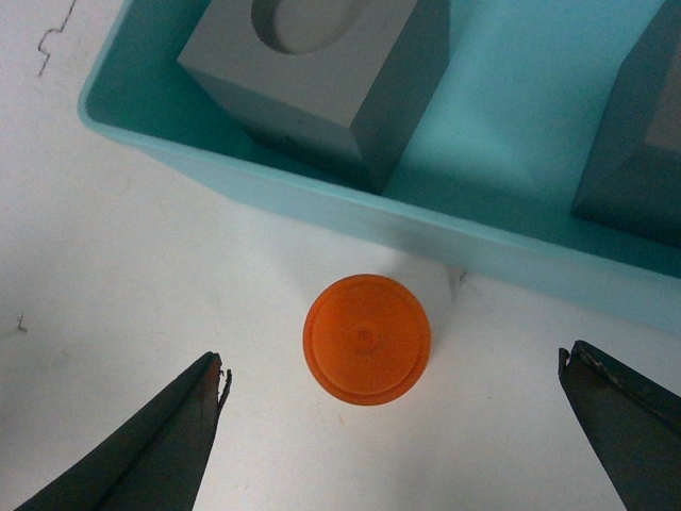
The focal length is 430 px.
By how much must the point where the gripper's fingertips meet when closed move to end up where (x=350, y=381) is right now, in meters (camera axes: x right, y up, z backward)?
(-0.005, -0.020, -0.047)

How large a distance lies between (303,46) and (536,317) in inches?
6.75

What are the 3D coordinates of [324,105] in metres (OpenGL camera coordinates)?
(-0.007, 0.060, -0.165)

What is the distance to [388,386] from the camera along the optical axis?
0.474ft

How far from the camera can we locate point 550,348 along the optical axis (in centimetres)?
20.9

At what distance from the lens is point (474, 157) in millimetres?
232

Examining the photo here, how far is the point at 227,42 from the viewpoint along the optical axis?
0.590ft

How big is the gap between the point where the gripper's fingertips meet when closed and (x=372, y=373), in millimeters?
49

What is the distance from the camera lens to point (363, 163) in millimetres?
193

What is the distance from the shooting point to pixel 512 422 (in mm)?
207

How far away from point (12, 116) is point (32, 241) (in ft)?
0.36

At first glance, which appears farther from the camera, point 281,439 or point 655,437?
point 281,439

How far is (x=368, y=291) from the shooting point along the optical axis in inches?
6.02

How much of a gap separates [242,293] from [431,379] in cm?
11.5

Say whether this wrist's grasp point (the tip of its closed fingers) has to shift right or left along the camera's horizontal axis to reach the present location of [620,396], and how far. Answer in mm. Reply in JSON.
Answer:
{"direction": "right", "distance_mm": 46}

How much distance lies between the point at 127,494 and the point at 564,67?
269 mm

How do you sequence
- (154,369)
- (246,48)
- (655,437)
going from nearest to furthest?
(655,437)
(246,48)
(154,369)

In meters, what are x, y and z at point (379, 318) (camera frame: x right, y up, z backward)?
(0.013, -0.021, -0.150)

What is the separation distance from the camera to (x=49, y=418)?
0.830ft

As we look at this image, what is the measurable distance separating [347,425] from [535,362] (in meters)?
0.10

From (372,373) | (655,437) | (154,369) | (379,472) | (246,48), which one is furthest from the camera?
(154,369)

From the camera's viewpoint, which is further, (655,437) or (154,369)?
(154,369)

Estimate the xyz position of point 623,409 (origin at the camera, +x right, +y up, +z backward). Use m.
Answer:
(0.055, -0.029, -0.082)

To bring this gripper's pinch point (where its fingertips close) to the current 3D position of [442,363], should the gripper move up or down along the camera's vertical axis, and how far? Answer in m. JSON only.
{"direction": "down", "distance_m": 0.031}

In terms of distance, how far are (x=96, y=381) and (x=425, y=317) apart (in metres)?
0.21

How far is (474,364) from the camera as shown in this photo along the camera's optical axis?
21.5 centimetres

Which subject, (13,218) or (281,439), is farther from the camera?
(13,218)
